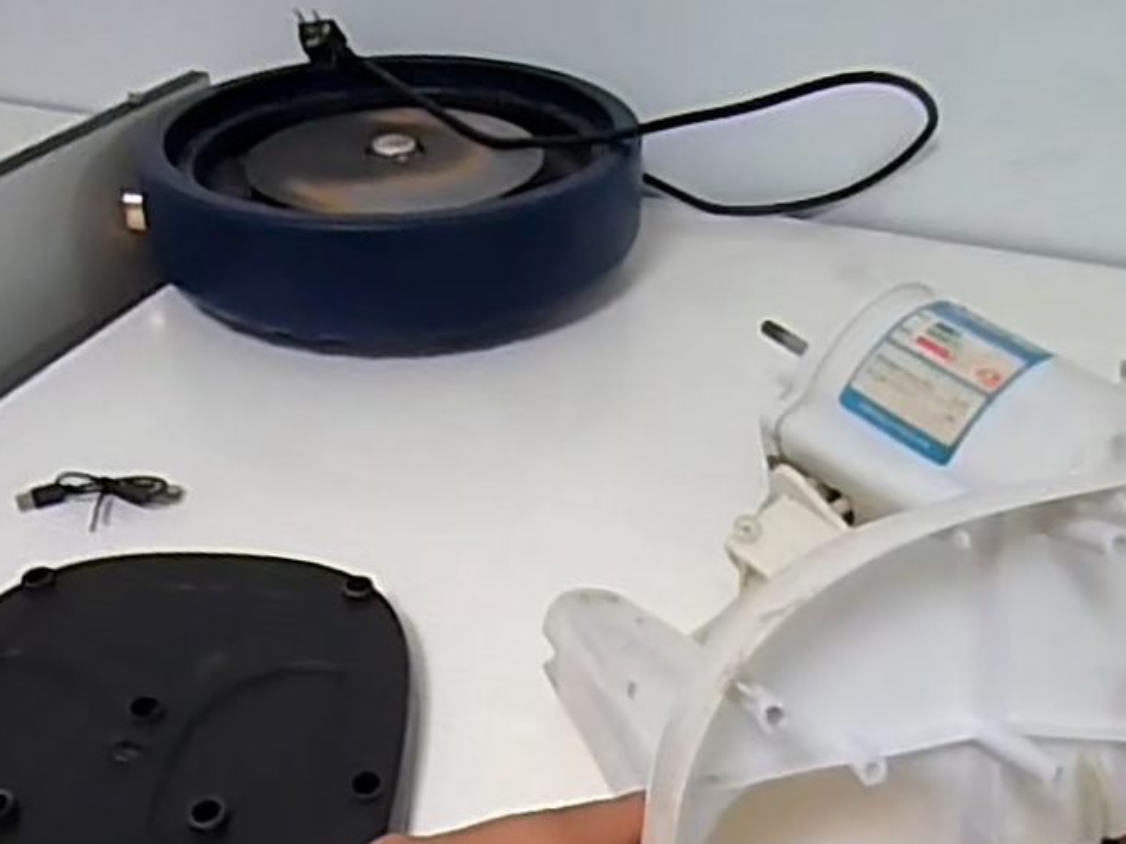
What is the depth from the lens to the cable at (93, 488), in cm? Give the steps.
Opposite edges: (16, 495), (178, 503)
Real size across the line of sight ≈ 7.5 cm
Apparent size = √((178 − 16)² + (503 − 495)²) = 162 px
Focal length ≈ 1160 px
Depth = focal length × real size / apparent size = 1160 × 7.5 / 162 = 53.7 cm
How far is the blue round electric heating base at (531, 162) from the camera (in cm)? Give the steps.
Opposite edges: (156, 120), (869, 189)
Real size across the line of sight ≈ 46.7 cm
Apparent size = √((869 − 156)² + (189 − 120)²) = 716 px
Depth = focal length × real size / apparent size = 1160 × 46.7 / 716 = 75.7 cm
